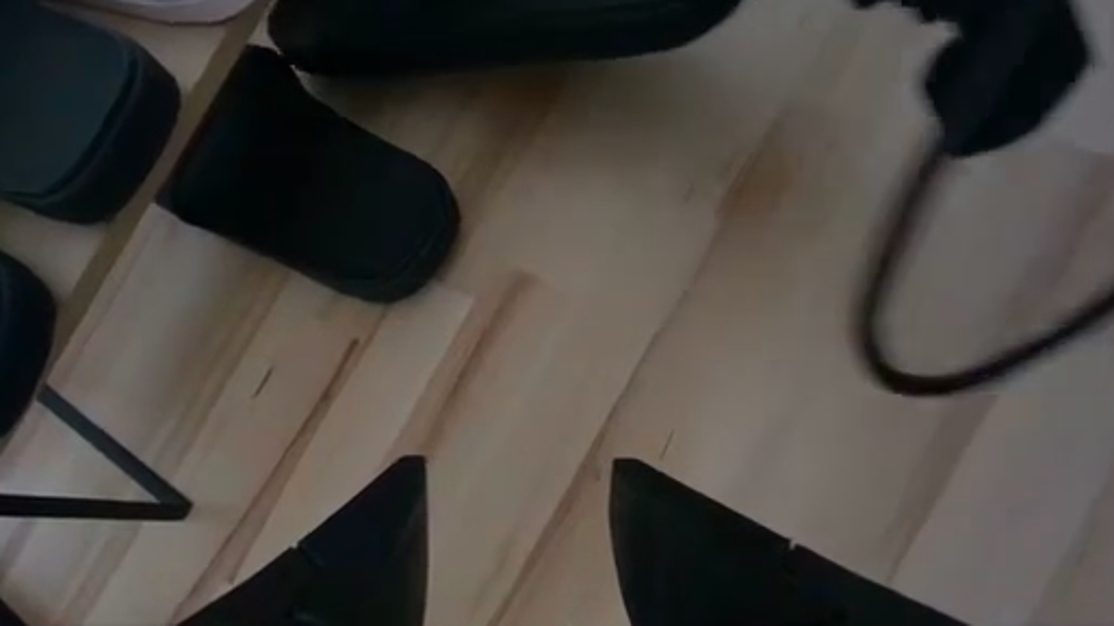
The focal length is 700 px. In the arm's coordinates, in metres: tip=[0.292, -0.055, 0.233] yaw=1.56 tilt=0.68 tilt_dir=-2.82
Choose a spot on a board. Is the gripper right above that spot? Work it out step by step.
Board: at (74, 250)
Where the gripper would land: (609, 553)
Gap right in the image ≈ -0.184 m
Gap up in the image ≈ 0.108 m
Image right, in the arm's axes = (cos(yaw), sin(yaw)) = (cos(1.56), sin(1.56)) = (0.011, 1.000)
Image up, in the arm's axes = (-sin(yaw), cos(yaw)) = (-1.000, 0.011)
Move = gap right · image right + gap up · image up = -0.184 · (0.011, 1.000) + 0.108 · (-1.000, 0.011) = (-0.110, -0.183) m
Target = tip + move = (0.292, -0.055) + (-0.110, -0.183) = (0.182, -0.238) m
Length of the move = √((-0.110)² + (-0.183)²) = 0.214 m
Lined up (within 0.02 m)? 0.214 ≥ 0.02, so no
